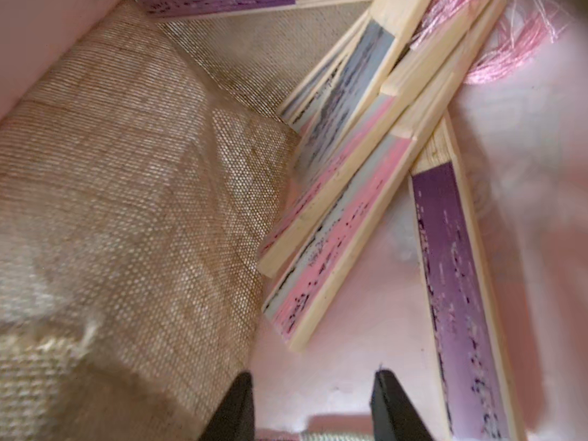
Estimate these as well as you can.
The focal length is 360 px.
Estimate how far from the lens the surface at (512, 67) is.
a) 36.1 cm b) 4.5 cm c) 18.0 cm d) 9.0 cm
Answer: c
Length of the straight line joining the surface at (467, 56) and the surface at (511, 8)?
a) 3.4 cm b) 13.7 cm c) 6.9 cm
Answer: a
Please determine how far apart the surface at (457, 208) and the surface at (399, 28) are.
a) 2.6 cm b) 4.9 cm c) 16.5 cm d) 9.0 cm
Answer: d
